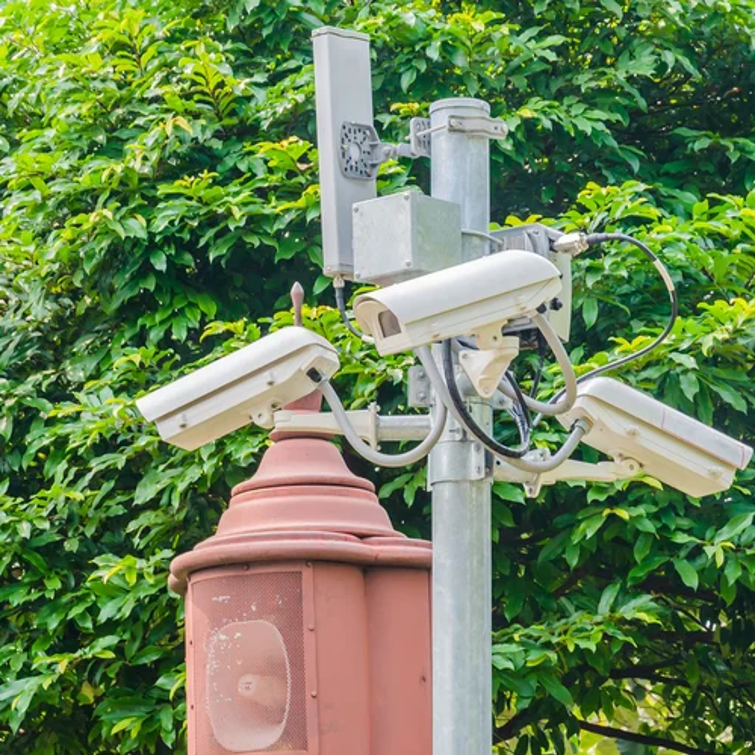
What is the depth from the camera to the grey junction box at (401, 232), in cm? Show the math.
Edge pixels: (352, 238), (462, 238)
Real span across the view ≈ 26.0 cm
Span in pixels = 462 − 352 = 110 px
Focal length ≈ 3550 px
Depth = focal length × real span ÷ span in pixels = 3550 × 26.0 ÷ 110 = 839.1 cm
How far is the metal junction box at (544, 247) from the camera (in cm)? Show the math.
Edge pixels: (544, 225), (565, 343)
Real span across the view ≈ 29.9 cm
Span in pixels = √((565 − 544)² + (343 − 225)²) = 120 px
Depth = focal length × real span ÷ span in pixels = 3550 × 29.9 ÷ 120 = 884.5 cm
